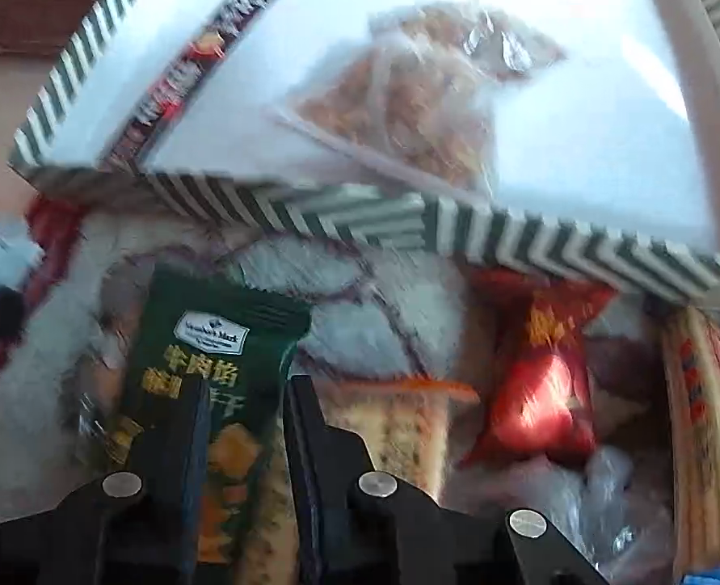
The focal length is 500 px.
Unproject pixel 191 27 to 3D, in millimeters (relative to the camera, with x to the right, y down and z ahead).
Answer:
(-83, -142, 228)

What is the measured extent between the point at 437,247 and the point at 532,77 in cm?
8.2

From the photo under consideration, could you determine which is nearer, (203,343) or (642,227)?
(203,343)

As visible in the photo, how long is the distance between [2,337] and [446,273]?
0.153 metres

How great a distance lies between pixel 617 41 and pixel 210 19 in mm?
210

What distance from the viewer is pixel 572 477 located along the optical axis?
0.384 feet

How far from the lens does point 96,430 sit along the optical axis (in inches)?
5.54

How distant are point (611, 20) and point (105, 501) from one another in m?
0.278

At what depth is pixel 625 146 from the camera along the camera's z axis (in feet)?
0.589

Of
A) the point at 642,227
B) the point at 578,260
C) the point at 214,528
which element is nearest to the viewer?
the point at 214,528

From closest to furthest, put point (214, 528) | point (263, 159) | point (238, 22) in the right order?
point (214, 528), point (263, 159), point (238, 22)

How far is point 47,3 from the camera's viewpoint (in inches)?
23.30

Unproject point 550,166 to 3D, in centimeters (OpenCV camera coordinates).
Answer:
(7.6, -4.7, 18.0)

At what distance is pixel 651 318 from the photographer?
167 millimetres

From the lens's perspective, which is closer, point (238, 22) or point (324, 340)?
point (324, 340)

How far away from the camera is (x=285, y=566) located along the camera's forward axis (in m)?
0.122

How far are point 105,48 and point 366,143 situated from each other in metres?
0.163

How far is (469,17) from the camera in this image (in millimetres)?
173

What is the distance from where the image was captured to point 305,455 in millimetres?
90

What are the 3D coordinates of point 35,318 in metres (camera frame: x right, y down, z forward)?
(-0.141, 0.013, 0.184)

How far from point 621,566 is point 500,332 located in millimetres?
83

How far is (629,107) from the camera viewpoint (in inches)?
7.30

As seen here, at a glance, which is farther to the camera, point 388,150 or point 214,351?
point 388,150
